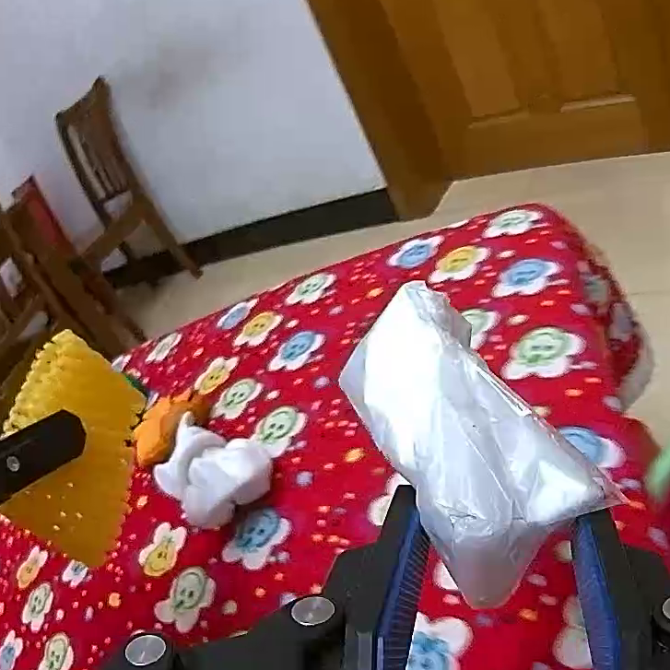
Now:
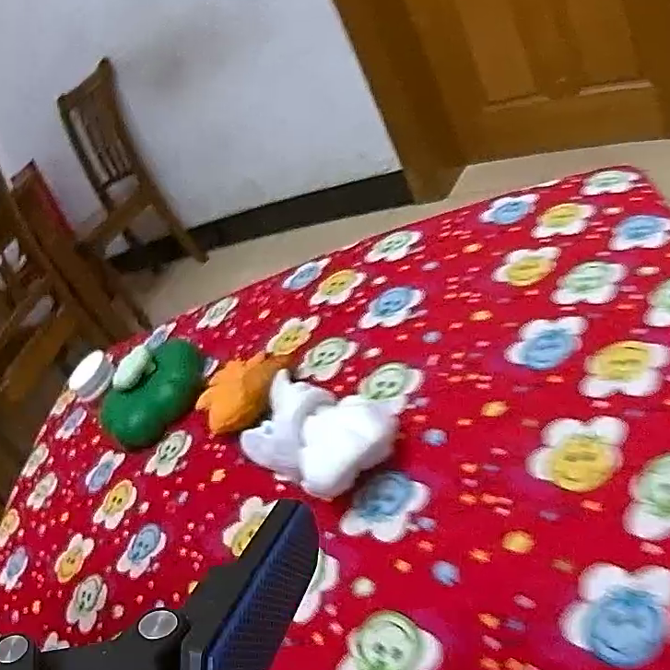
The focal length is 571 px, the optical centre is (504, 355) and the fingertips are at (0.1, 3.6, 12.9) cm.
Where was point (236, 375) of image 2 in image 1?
[161, 412]
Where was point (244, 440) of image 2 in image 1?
[156, 472]
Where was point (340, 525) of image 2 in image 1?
[222, 552]
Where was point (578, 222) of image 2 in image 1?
[471, 267]
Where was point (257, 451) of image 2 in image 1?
[164, 483]
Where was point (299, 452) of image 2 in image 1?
[184, 490]
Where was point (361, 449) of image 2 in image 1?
[233, 489]
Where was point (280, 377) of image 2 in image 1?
[184, 420]
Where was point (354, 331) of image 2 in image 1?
[263, 373]
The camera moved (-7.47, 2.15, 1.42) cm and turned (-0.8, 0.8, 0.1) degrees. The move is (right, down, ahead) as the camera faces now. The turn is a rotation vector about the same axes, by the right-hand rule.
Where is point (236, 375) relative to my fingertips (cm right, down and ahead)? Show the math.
In image 1: (161, 412)
Lens distortion: too large to triangulate
Estimated depth ≈ 32.6 cm
Right of the camera ≈ -16.6 cm
Down from the camera ≈ 1.2 cm
Offset = (right, down, depth) - fingertips = (-16.6, 1.2, 32.6) - (0.1, 3.6, 12.9) = (-16.7, -2.4, 19.7) cm
Between the fingers? no
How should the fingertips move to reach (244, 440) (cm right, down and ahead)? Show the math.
In image 1: (156, 472)
Lens distortion: too large to triangulate
Estimated depth ≈ 26.7 cm
Right of the camera ≈ -13.2 cm
Down from the camera ≈ 4.3 cm
Offset = (right, down, depth) - fingertips = (-13.2, 4.3, 26.7) - (0.1, 3.6, 12.9) = (-13.3, 0.7, 13.8) cm
Between the fingers? no
